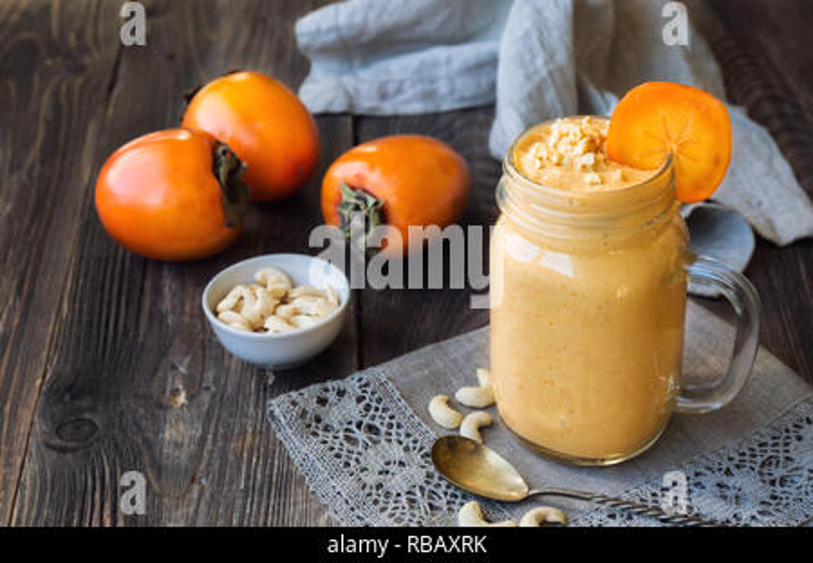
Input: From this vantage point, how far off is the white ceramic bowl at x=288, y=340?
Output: Approx. 675 millimeters
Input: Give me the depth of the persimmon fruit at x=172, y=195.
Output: Approx. 742 millimeters
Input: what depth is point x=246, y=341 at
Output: Approx. 677 millimeters
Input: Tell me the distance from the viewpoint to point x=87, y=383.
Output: Approx. 694 millimeters
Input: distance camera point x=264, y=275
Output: Approx. 726 millimeters
